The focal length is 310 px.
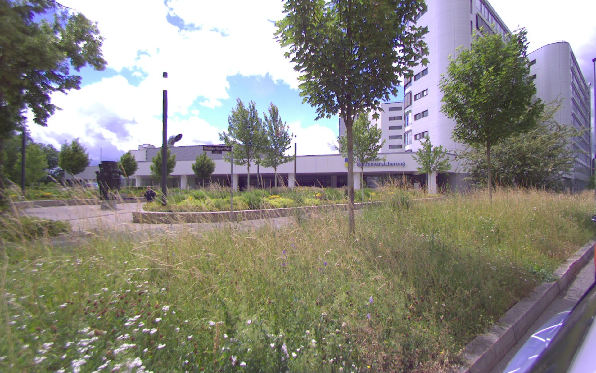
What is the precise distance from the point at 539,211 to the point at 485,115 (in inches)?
164

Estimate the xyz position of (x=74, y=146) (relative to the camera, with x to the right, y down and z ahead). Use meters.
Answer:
(-21.98, -3.47, 30.84)

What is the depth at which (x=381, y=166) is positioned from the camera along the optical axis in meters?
41.9

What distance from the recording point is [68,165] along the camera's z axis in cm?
3079

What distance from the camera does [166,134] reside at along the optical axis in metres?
13.6

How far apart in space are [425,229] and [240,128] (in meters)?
15.1

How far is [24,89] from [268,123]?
14.6 meters

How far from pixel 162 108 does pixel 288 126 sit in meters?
11.2

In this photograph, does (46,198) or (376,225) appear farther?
(46,198)

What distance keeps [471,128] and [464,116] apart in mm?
540

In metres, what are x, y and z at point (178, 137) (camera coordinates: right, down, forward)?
(-25.09, -9.53, 66.78)

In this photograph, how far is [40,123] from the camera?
11.1 m

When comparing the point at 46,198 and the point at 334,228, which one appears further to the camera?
the point at 46,198

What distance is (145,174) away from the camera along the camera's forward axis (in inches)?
2166

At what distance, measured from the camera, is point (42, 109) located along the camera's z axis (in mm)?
10729

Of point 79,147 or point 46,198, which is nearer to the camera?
point 46,198

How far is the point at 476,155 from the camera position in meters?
18.3

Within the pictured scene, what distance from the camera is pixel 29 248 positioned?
520 cm

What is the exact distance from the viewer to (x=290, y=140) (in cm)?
2324

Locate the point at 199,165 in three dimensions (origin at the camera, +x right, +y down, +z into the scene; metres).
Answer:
(-12.70, -2.30, 41.42)

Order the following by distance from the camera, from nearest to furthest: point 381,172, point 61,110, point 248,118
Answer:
1. point 61,110
2. point 248,118
3. point 381,172

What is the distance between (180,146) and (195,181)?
10461mm

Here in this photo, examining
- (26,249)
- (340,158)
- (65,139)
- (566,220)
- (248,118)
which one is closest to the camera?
(26,249)
